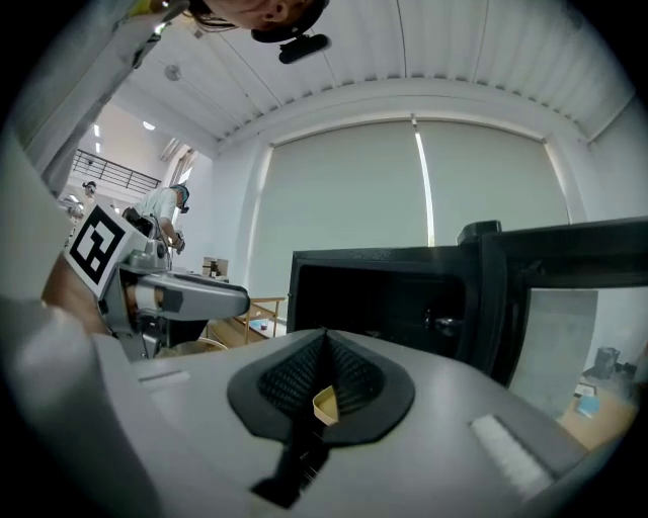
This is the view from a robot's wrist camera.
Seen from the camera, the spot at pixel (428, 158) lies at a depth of 40.6in.
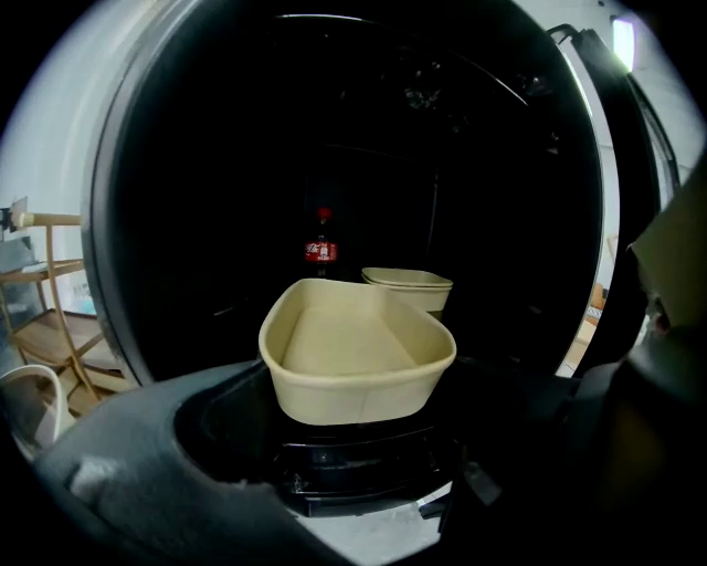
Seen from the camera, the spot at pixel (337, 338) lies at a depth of 6.0in.
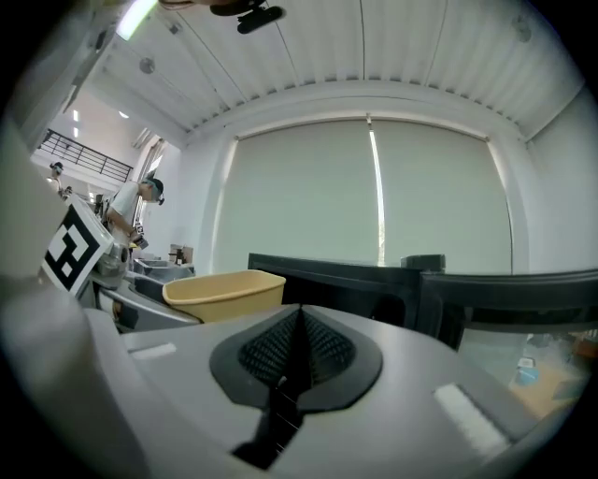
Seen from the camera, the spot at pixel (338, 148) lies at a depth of 48.9in.
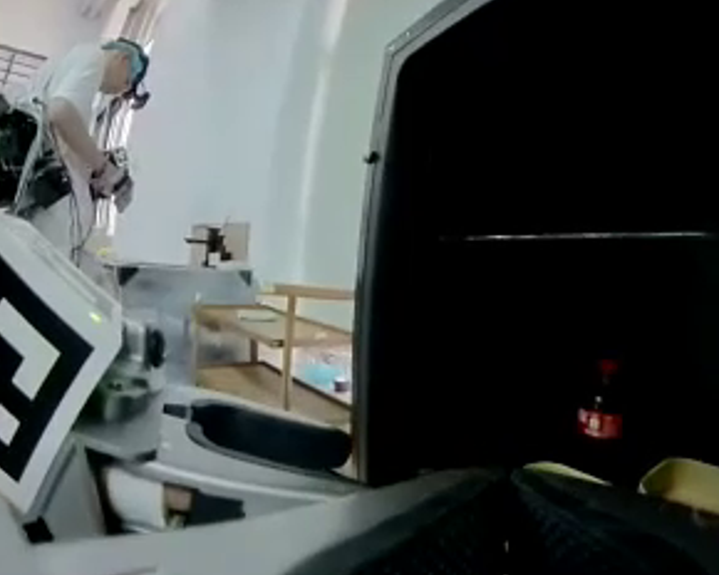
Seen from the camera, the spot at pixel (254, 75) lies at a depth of 70.4in.
